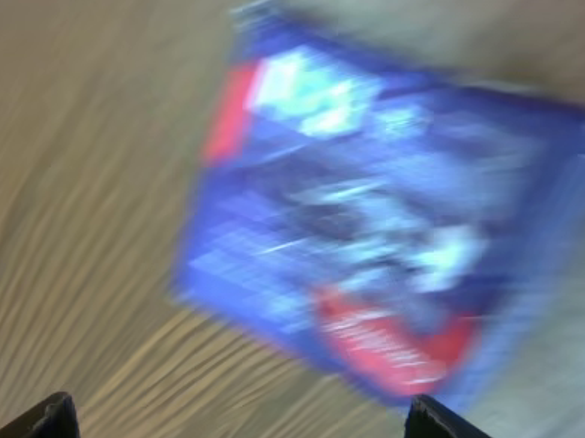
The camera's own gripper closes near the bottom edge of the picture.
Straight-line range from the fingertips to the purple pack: 0.110 metres.
